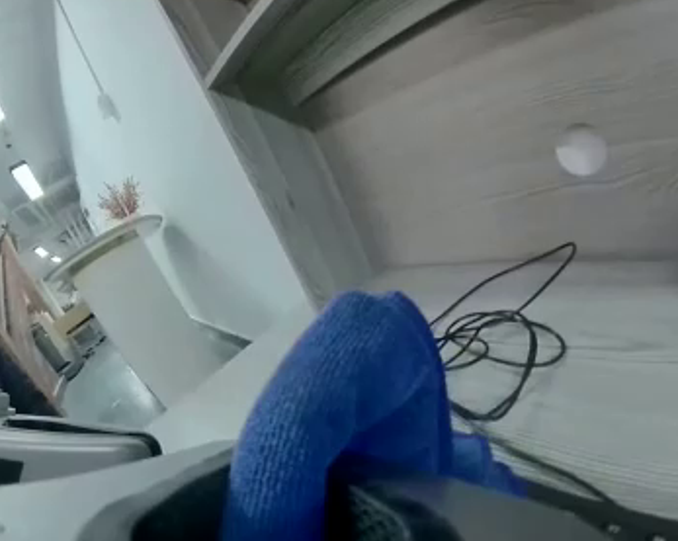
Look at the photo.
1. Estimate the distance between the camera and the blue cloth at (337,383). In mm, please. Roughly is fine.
~84mm.
